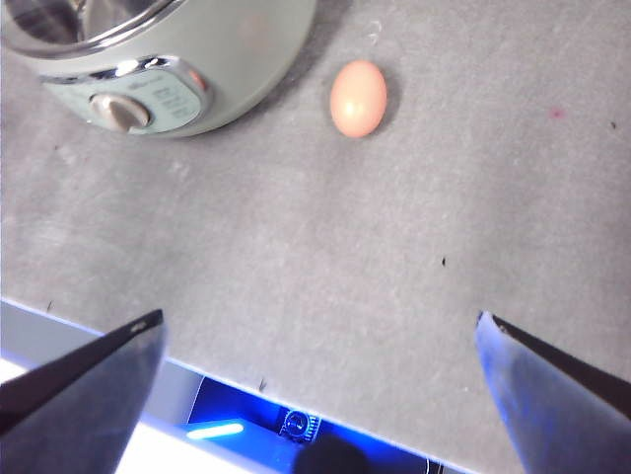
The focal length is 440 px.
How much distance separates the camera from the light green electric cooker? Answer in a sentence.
The light green electric cooker sits about 11.3 inches away.

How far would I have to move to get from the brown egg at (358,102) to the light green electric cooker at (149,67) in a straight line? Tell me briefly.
Approximately 5.7 inches.

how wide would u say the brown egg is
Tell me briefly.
Something like 1.6 inches.

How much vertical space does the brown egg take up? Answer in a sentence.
It's 1.4 inches tall.

